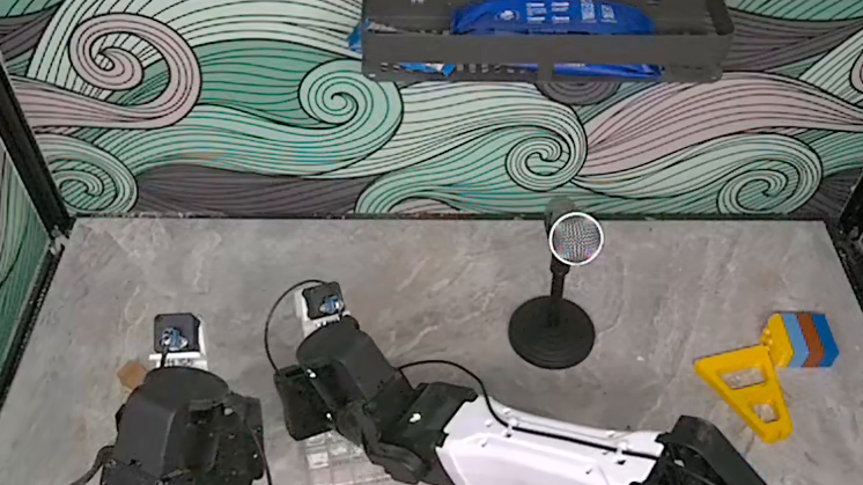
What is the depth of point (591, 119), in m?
1.16
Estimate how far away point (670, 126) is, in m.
1.17
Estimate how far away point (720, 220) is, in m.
1.26
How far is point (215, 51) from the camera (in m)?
1.07
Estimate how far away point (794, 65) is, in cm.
109.0
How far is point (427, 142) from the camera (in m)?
1.18
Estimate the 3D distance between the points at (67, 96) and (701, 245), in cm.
90.4
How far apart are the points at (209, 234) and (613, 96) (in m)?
0.60
